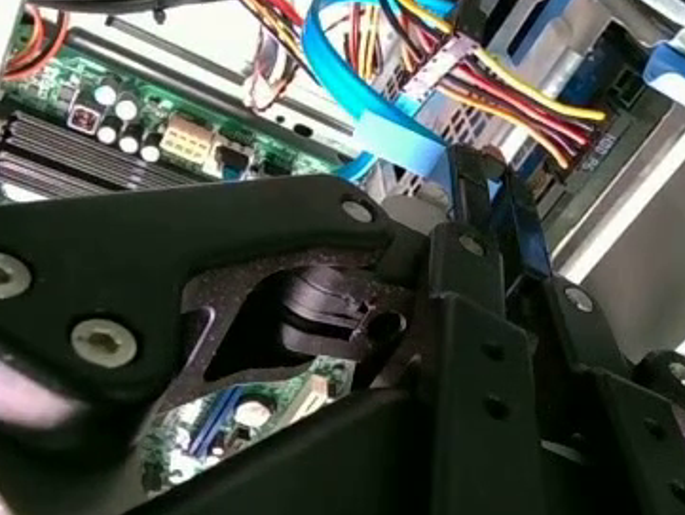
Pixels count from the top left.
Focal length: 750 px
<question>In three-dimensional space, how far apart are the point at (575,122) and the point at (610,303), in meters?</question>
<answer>I'd say 0.129 meters.</answer>
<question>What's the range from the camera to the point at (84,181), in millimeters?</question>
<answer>I'd estimate 336 millimeters.</answer>
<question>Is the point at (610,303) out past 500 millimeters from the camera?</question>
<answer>No.</answer>
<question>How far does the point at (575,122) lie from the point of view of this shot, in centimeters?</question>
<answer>Somewhere near 17.8 centimeters.</answer>
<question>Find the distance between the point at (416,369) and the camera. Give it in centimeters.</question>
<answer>Depth: 9.4 centimeters.</answer>
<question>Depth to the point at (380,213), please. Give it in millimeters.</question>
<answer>Estimated at 116 millimeters.</answer>
